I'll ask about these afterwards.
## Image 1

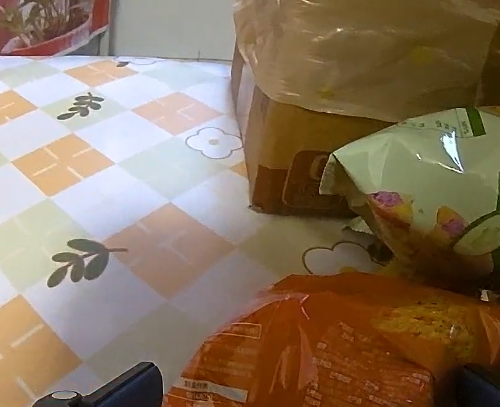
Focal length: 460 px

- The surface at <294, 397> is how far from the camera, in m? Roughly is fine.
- 0.11 m
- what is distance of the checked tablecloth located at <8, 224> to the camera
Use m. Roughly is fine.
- 0.25 m
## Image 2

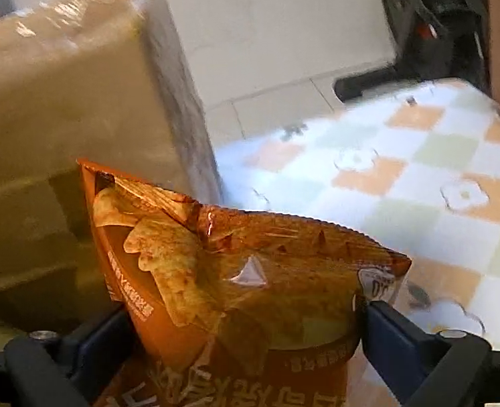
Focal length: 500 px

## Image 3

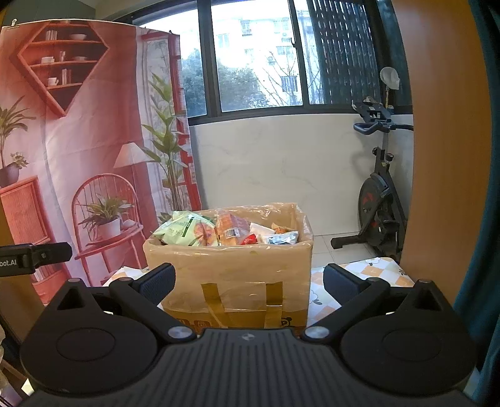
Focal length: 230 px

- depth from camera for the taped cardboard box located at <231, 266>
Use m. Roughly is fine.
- 0.37 m
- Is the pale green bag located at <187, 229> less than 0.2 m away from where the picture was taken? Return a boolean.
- false
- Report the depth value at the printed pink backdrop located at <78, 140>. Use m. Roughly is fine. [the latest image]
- 0.84 m
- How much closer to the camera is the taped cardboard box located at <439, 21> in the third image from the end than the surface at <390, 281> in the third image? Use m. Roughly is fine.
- 0.31 m
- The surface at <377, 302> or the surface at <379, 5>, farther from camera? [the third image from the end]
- the surface at <379, 5>
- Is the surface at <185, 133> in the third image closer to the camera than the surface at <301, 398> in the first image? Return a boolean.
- false
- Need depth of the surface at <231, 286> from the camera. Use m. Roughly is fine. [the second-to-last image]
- 0.12 m
